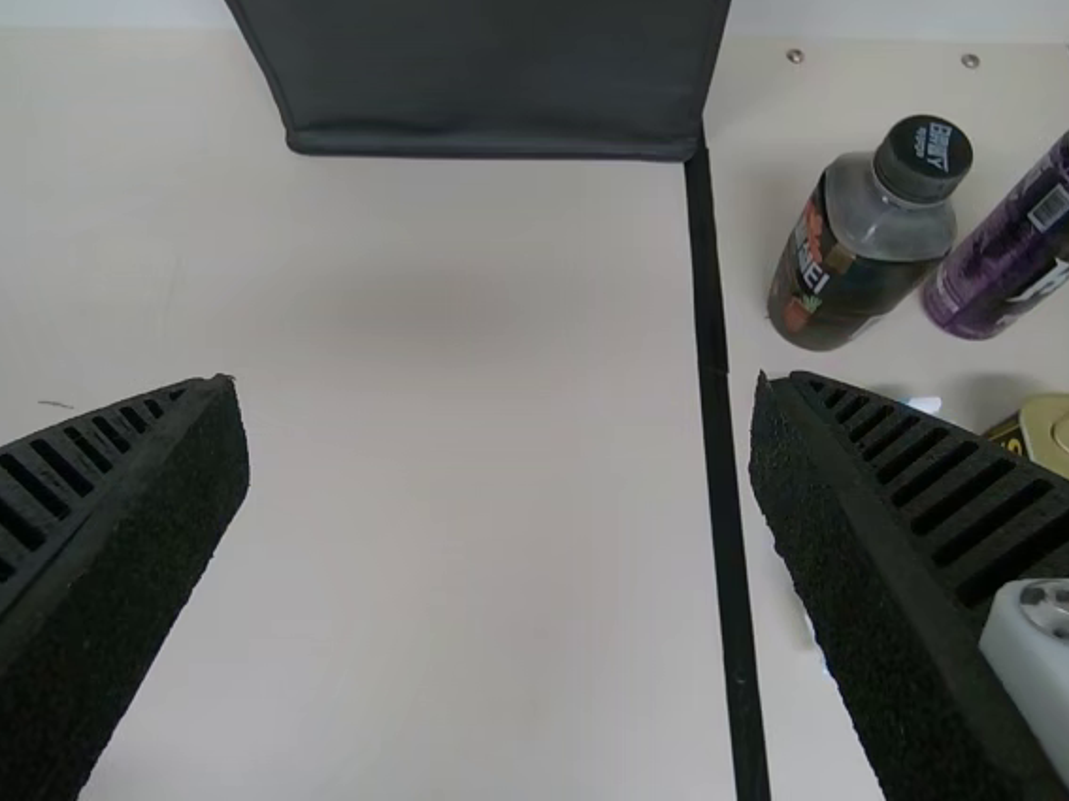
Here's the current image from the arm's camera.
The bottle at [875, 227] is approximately 3.1 inches in width.
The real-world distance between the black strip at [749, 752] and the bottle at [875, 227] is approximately 11.1 inches.
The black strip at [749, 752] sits 15.2 inches from the camera.
